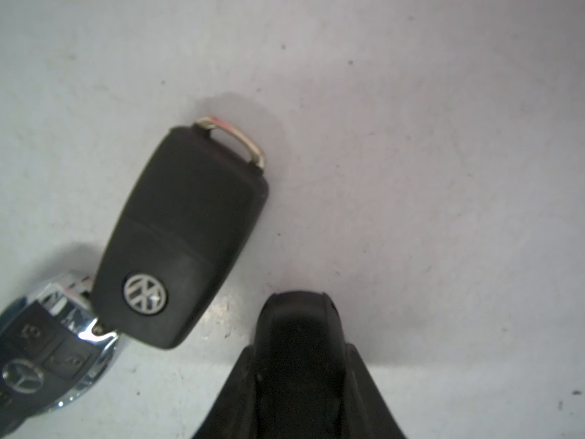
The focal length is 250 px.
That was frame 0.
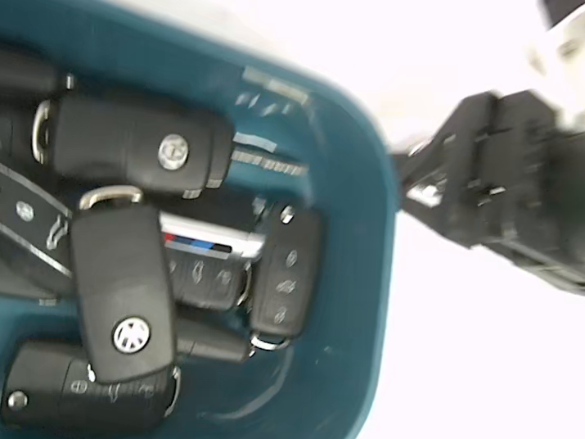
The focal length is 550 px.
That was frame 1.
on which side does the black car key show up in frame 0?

left

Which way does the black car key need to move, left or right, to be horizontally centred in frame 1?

right

